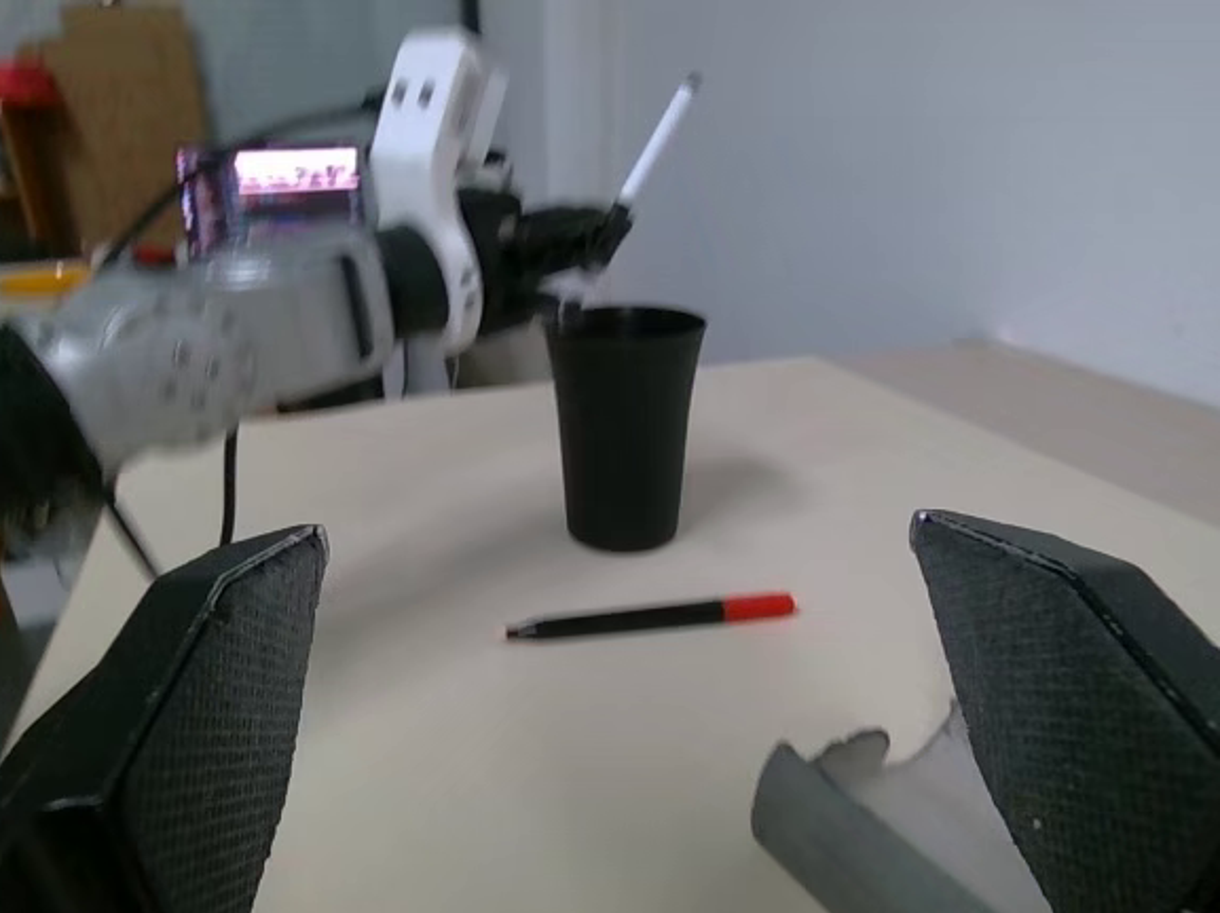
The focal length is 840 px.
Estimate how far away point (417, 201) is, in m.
0.313
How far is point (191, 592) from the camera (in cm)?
7.3
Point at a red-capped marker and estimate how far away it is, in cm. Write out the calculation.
Pixel: (747, 607)
Edge pixels: (505, 633), (794, 604)
Size in pixels = √((794 − 505)² + (633 − 604)²) = 290 px
Actual size ≈ 12.9 cm
Depth = focal length × actual size ÷ size in pixels = 840 × 12.9 ÷ 290 = 37.4 cm
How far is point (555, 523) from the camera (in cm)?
46.4
